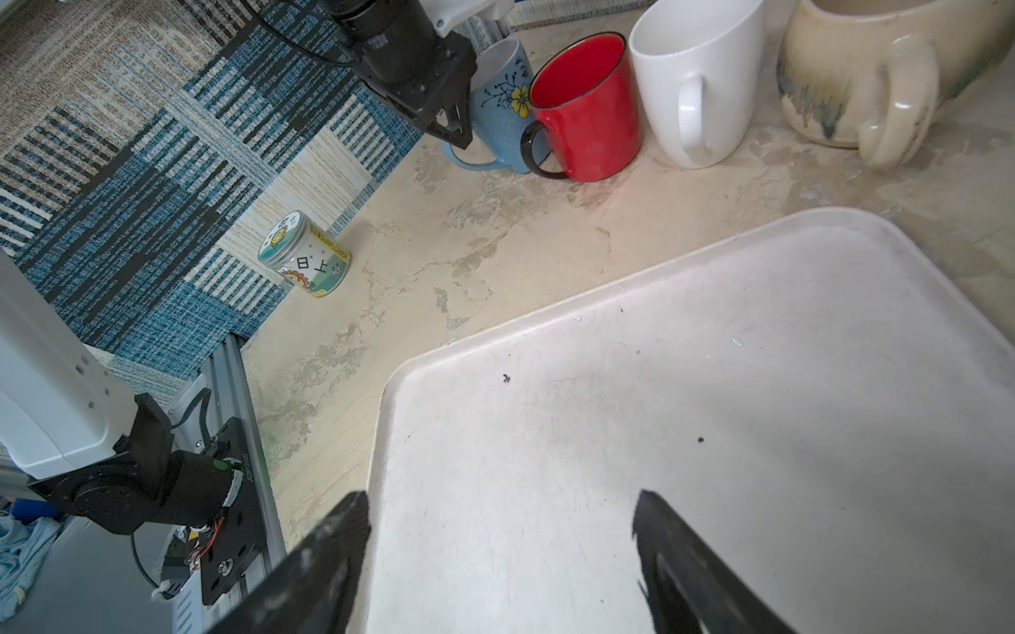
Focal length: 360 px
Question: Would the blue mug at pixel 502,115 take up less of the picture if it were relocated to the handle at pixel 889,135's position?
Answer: No

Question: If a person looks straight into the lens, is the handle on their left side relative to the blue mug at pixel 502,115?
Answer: Yes

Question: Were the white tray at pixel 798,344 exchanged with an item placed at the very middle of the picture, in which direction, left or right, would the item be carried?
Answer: Right

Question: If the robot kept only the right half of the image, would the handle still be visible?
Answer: Yes

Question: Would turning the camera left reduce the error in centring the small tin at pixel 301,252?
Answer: Yes

